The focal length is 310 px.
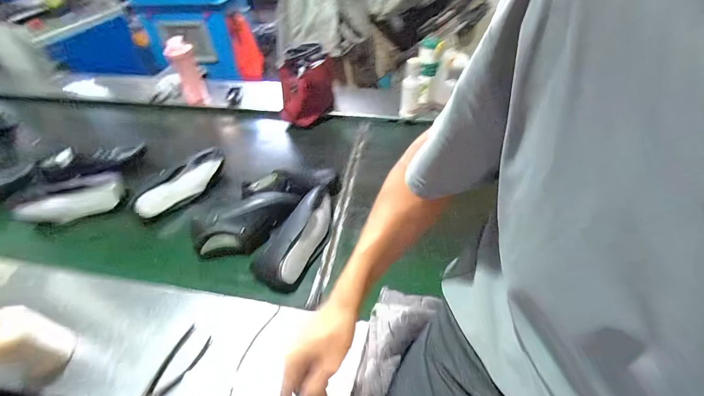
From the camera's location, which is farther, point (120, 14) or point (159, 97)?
point (120, 14)

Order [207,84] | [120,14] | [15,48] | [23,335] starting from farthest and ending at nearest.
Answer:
[120,14]
[15,48]
[207,84]
[23,335]

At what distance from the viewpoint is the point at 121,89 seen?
1806 millimetres

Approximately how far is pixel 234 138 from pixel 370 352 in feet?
3.128

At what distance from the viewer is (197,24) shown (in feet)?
7.382

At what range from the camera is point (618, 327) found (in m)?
0.218

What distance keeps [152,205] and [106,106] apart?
0.886 metres

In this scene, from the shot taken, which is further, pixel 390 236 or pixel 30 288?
pixel 30 288

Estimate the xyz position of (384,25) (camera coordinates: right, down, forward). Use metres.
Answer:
(0.144, -0.781, 1.407)

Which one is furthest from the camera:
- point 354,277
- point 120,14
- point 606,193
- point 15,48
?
point 120,14

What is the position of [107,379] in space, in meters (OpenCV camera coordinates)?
(-0.445, 0.329, 0.563)

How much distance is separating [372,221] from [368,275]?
7.0 centimetres

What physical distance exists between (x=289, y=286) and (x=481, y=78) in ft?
1.903

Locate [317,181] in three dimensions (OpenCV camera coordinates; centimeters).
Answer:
(-10.0, -4.9, 89.6)

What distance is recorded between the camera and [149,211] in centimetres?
82.9

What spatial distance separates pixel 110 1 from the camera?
6.160 ft

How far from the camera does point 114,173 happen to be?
3.050 feet

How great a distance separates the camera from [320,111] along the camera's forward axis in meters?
1.160

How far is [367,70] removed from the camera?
1.510 m

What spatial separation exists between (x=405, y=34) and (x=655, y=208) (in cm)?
147.9

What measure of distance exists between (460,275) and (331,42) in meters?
1.311

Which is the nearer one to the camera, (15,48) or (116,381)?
(116,381)

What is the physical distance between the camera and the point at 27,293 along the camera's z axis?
2.276 feet
